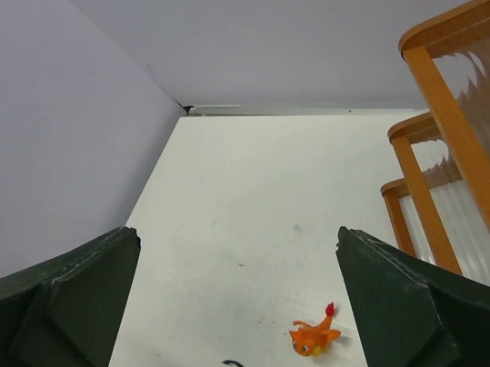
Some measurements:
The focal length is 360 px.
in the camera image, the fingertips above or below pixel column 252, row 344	above
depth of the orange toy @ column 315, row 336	503 millimetres
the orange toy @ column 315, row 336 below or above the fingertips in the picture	below
